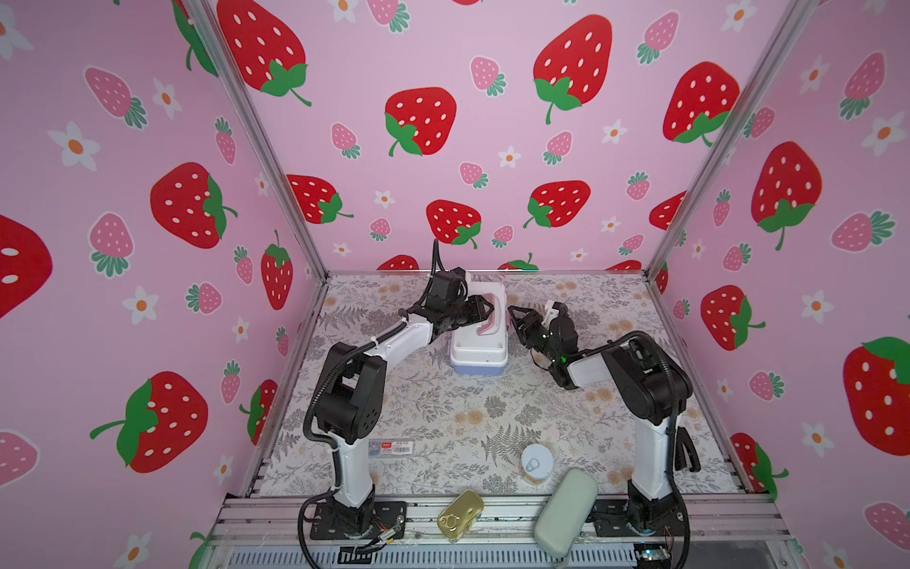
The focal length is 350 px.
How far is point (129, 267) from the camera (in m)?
0.563
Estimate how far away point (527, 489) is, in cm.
79.8
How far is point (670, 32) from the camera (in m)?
0.741
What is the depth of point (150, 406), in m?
0.603
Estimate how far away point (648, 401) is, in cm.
54.2
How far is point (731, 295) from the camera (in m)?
0.893
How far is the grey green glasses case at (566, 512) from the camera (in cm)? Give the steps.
Actual span ≈ 18.7 cm
Edge pixels: (545, 552), (586, 471)
Span in pixels = √((586 - 545)² + (552 - 471)²) = 91 px
Distance = focal length · actual span / span in pixels = 350 · 18.7 / 91 = 71.9 cm
